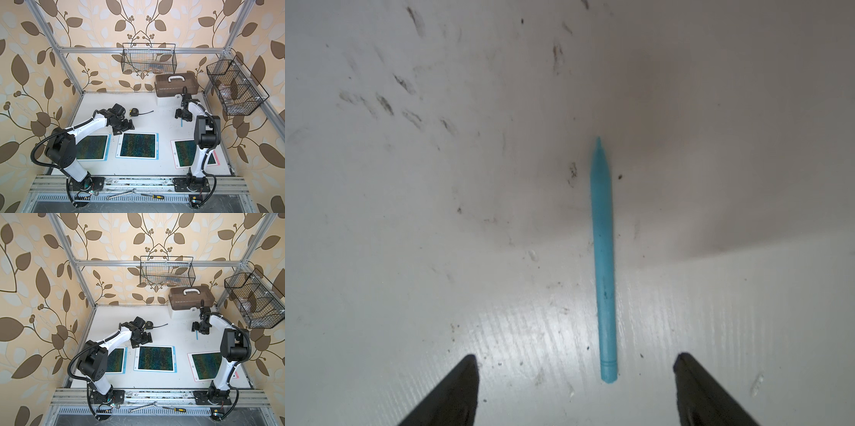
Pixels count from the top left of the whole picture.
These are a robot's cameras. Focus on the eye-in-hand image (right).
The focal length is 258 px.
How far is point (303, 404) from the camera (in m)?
0.160
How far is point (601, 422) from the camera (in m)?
0.149
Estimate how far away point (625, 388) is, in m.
0.143
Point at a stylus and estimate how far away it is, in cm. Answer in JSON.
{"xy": [603, 257], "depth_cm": 12.5}
